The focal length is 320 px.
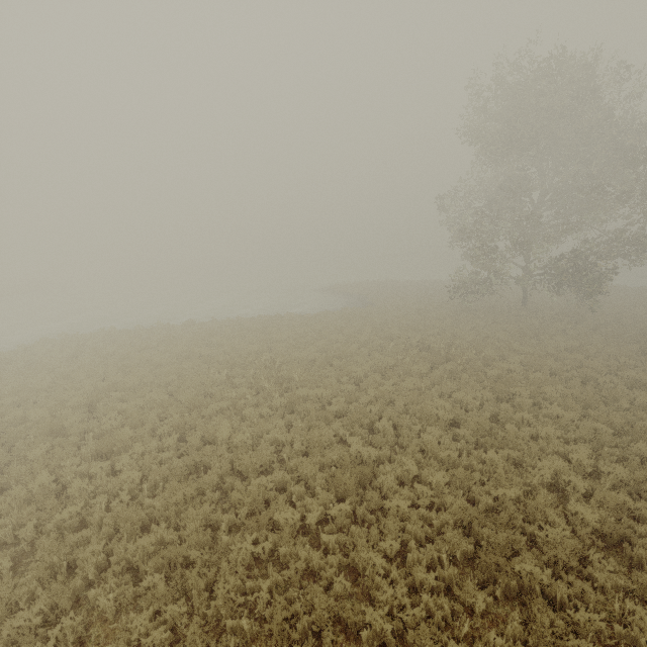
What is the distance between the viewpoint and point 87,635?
543 centimetres

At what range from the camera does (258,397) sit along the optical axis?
42.3 feet

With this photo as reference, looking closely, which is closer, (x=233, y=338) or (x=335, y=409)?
(x=335, y=409)

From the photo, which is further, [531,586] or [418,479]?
[418,479]

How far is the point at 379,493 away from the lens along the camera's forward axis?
27.0 feet

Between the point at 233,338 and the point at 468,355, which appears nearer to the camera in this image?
the point at 468,355

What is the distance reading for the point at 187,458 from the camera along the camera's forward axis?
907cm

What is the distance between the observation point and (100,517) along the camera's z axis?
752cm

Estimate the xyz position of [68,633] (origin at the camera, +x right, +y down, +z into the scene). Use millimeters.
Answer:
(-4050, 4916, 5133)

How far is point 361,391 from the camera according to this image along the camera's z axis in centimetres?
1377

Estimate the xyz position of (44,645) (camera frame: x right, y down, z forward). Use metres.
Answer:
(-4.44, 5.13, 5.16)

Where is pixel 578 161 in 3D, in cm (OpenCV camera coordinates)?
(1720, -1093, 2180)

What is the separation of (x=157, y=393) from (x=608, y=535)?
1453 cm

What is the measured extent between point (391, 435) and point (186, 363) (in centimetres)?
1091

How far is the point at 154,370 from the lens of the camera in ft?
53.8

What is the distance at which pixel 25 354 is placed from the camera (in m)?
19.0

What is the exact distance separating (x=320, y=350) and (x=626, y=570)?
13.9 metres

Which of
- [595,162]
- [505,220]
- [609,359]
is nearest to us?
[609,359]

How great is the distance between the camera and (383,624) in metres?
5.07

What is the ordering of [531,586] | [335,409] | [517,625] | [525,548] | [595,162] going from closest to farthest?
[517,625]
[531,586]
[525,548]
[335,409]
[595,162]

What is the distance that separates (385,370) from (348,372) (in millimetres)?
2081
